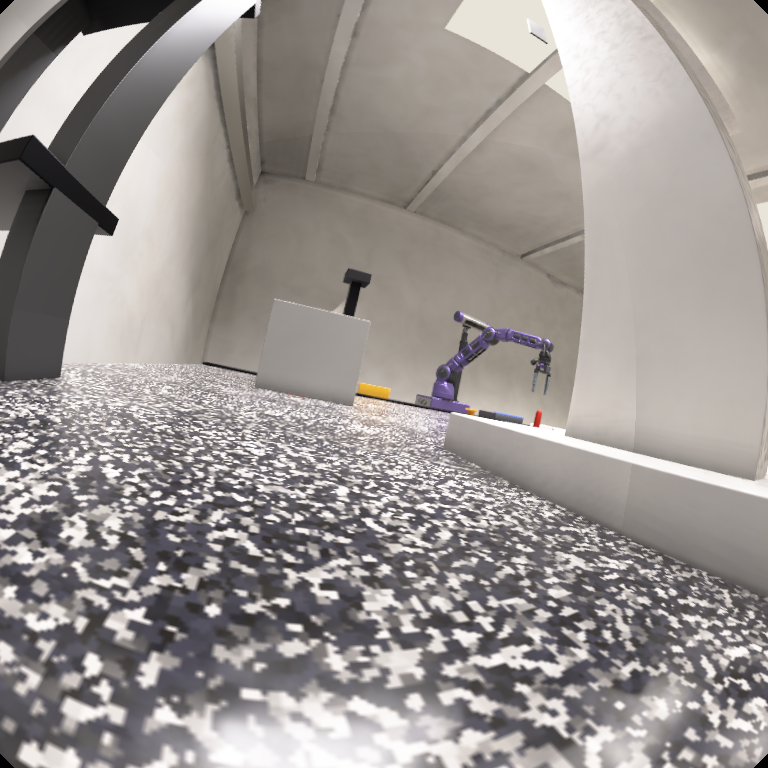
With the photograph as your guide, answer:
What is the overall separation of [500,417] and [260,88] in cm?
290.4

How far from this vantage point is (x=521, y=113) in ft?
5.183

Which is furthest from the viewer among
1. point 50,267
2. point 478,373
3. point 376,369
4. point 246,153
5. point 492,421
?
point 478,373

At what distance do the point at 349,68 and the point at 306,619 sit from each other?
2.665 m

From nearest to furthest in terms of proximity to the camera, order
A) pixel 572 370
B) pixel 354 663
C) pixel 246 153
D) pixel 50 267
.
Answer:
pixel 354 663 < pixel 50 267 < pixel 246 153 < pixel 572 370

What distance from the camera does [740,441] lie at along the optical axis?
0.147m

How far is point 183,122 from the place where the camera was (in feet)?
3.378

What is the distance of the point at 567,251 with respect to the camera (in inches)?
131.55

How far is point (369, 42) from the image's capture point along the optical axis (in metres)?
1.208

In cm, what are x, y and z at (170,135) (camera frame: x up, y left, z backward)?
(121.6, 104.5, -98.7)

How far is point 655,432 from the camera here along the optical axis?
9.44 inches

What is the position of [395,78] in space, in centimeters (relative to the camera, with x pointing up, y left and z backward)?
(213.2, -8.0, -152.3)

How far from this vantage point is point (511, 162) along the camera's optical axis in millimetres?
2169

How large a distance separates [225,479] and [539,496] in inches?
9.47

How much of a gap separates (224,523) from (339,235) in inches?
141.07

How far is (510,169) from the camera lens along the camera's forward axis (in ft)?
7.437

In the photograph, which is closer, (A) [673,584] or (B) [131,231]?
(A) [673,584]

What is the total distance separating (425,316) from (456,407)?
190.7cm

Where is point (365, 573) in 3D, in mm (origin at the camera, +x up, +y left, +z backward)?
(-67, 7, -100)

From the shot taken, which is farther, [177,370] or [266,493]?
[177,370]

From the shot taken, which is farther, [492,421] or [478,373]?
[478,373]

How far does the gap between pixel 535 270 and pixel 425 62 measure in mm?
3344

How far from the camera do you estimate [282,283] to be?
310.6cm
